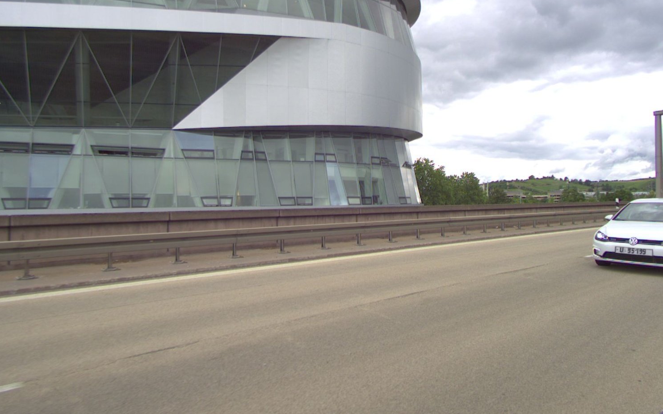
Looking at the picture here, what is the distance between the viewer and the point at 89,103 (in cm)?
3007

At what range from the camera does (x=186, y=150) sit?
109 feet

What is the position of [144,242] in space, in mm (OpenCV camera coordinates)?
(-3593, 659, 8474)

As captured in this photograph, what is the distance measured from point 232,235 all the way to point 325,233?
2.61 m

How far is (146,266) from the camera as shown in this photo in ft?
28.1

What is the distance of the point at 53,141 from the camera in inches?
1157

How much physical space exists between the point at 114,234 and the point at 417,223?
8.78 metres

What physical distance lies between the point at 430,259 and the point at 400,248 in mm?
2115

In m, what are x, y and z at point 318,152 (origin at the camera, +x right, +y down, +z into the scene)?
(-1.09, -4.46, 36.99)

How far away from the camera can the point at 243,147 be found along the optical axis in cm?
3472

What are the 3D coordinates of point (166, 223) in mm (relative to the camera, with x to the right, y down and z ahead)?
(-3783, 368, 10148)

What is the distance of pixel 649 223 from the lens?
29.5ft

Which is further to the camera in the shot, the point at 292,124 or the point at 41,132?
the point at 292,124

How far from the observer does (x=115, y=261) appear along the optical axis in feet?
29.8

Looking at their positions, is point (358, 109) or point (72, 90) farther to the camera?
point (358, 109)

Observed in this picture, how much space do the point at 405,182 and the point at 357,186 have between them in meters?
7.08

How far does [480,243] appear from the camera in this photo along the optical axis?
13.4 m

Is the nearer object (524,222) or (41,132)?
(524,222)

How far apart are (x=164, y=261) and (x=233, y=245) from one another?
2.33m

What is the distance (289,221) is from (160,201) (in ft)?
71.6

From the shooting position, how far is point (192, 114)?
33.5 metres

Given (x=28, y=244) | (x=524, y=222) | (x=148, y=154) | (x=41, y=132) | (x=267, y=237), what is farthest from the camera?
(x=148, y=154)

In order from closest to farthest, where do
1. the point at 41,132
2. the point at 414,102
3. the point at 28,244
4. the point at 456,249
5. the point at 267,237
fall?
1. the point at 28,244
2. the point at 267,237
3. the point at 456,249
4. the point at 41,132
5. the point at 414,102
